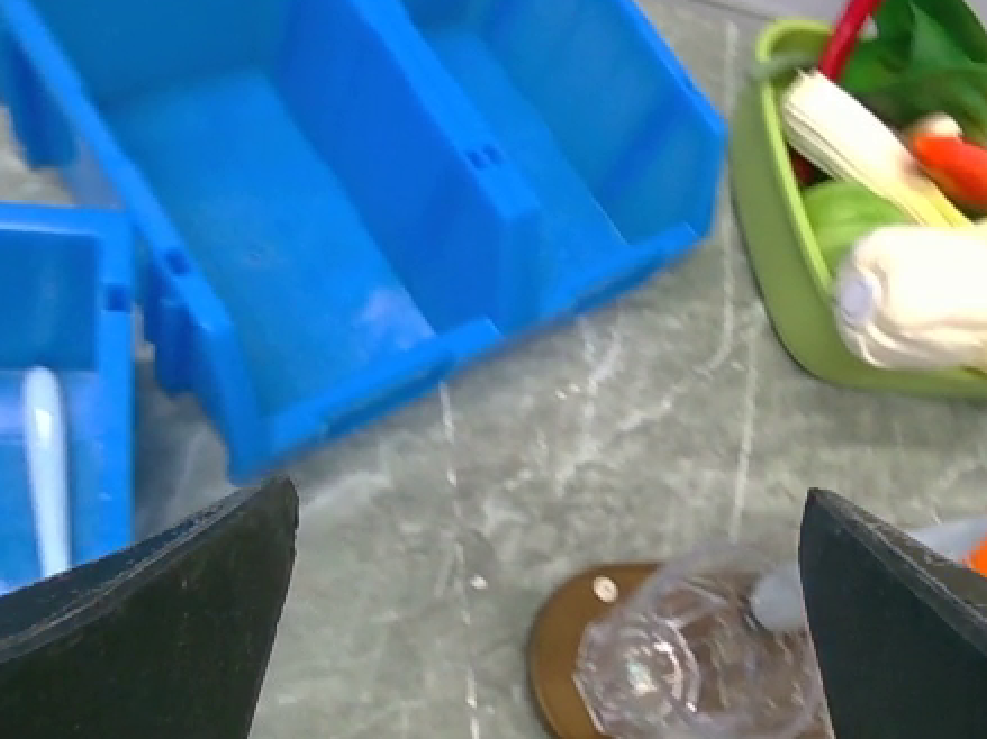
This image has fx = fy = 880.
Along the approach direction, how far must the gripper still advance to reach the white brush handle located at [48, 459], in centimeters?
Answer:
13.2 cm.
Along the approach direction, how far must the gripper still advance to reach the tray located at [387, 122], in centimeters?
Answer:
30.0 cm.
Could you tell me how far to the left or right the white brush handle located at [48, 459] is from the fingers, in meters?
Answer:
Left 0.221 m.
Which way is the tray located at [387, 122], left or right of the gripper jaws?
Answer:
Left.
